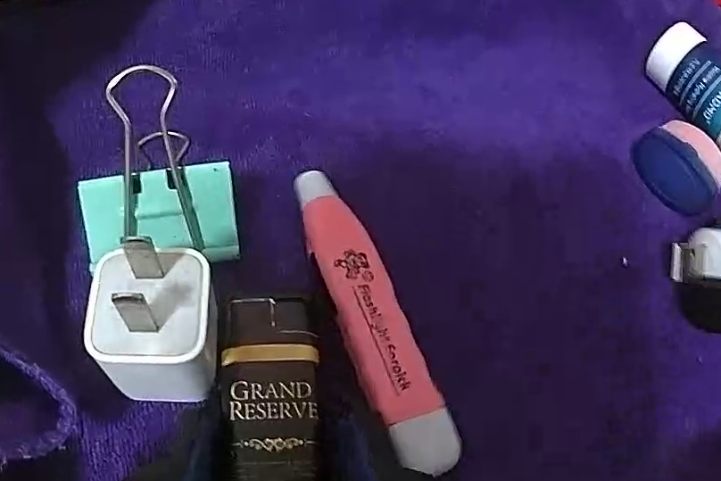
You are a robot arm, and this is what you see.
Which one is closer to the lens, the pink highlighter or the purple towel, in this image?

the pink highlighter

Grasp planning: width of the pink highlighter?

about 0.015 metres

